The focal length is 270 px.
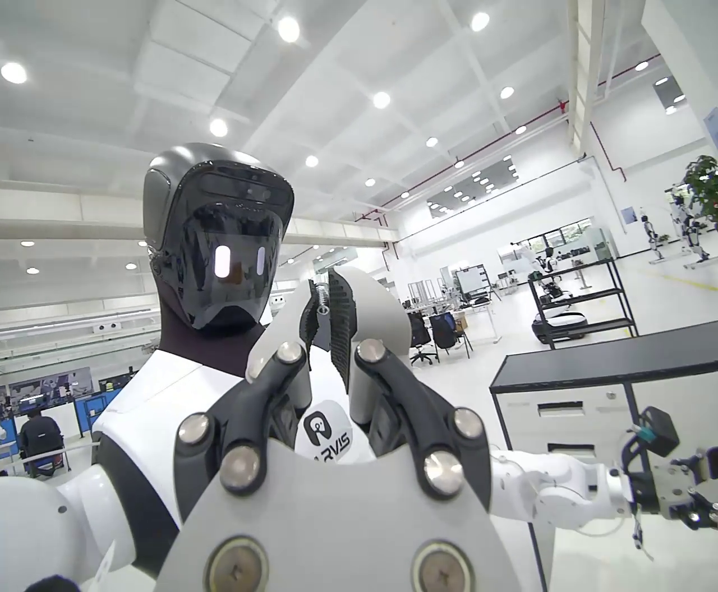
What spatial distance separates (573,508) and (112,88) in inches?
181.72

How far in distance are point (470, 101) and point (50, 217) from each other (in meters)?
6.649

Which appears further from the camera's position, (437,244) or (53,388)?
(437,244)

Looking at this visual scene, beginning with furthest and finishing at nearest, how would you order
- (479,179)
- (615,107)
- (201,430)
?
(479,179), (615,107), (201,430)

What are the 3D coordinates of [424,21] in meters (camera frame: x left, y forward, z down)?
(-1.007, 3.078, -3.268)

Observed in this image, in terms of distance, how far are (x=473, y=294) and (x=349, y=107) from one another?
4.349m

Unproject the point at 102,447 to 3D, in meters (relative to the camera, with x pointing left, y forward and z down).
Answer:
(0.225, 0.241, 0.151)

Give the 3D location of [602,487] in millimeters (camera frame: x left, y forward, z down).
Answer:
(-390, 356, 301)

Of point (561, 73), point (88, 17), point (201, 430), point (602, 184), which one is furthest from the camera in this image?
point (602, 184)

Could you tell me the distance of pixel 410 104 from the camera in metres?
4.228

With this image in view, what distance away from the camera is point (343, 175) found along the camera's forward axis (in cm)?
556.9

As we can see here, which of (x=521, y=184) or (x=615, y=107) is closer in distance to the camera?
(x=615, y=107)

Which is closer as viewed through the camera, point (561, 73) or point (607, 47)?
point (607, 47)

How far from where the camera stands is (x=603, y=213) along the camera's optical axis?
534.9 cm

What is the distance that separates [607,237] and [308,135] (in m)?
6.477

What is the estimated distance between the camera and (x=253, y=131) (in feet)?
12.956

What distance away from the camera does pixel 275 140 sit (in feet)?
13.821

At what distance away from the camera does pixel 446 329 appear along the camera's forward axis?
4.439 metres

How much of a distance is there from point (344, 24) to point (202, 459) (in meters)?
4.220

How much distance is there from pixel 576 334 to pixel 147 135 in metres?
5.872

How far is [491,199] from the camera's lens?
6587mm

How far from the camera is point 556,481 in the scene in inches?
15.67

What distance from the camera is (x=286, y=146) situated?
4.383 metres
